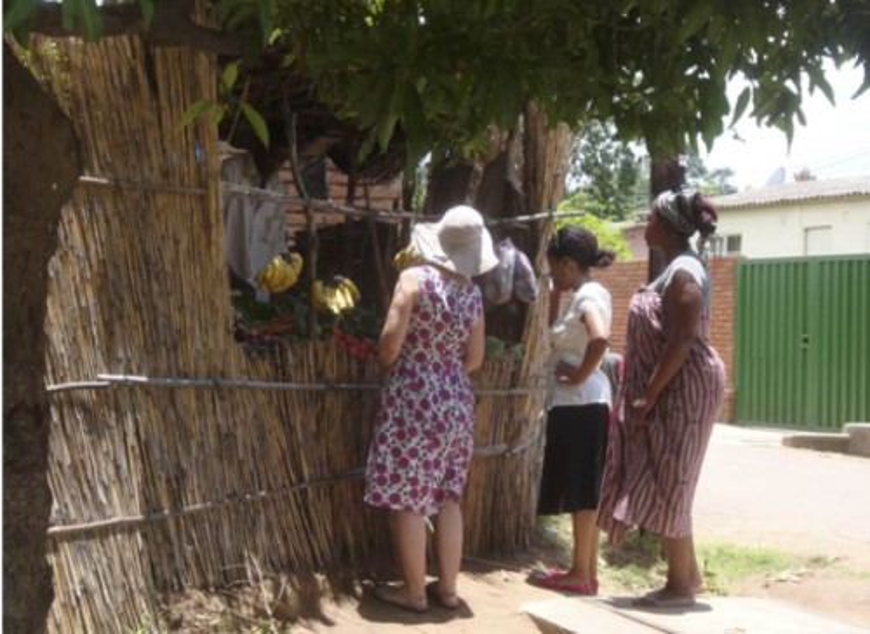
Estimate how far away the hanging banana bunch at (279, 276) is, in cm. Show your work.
Endpoints: (298, 253), (260, 291)
Real span ~ 25.8 cm
Span in the image = sqrt((298 - 260)**2 + (291 - 253)**2) = 54 px
Focal length ~ 1140 px
Distance from the camera = focal length * real span / span in the image = 1140 * 25.8 / 54 = 544.7 cm
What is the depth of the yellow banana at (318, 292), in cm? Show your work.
Endpoints: (318, 279), (319, 309)
Real span ~ 13.8 cm
Span in the image = sqrt((319 - 318)**2 + (309 - 279)**2) = 30 px
Distance from the camera = focal length * real span / span in the image = 1140 * 13.8 / 30 = 524.4 cm
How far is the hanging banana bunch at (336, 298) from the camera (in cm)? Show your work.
Endpoints: (312, 296), (360, 296)
Real span ~ 22.3 cm
Span in the image = 360 - 312 = 48 px
Distance from the camera = focal length * real span / span in the image = 1140 * 22.3 / 48 = 529.6 cm
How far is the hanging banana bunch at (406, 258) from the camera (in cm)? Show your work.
Endpoints: (393, 264), (416, 252)
Real span ~ 13.3 cm
Span in the image = sqrt((416 - 393)**2 + (264 - 252)**2) = 26 px
Distance from the camera = focal length * real span / span in the image = 1140 * 13.3 / 26 = 583.2 cm
